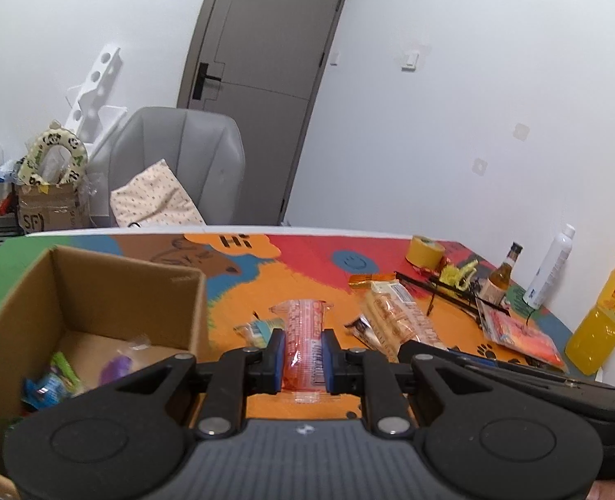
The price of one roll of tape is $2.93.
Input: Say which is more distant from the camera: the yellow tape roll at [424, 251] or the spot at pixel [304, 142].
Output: The spot at pixel [304, 142].
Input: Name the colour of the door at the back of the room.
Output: Grey
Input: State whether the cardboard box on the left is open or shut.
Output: Open
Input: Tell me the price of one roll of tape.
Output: One roll of tape costs $2.93.
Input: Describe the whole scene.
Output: A table with a colourful patterned surface holds a cardboard box, several bottles and various packaged items, with a black gripper in the foreground. Behind the table are a grey chair, a door and plain pale walls.
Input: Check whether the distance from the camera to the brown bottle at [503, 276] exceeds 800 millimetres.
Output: No.
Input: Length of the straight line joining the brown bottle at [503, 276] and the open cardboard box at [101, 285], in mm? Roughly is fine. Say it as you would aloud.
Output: Six hundred fifty-one millimetres.
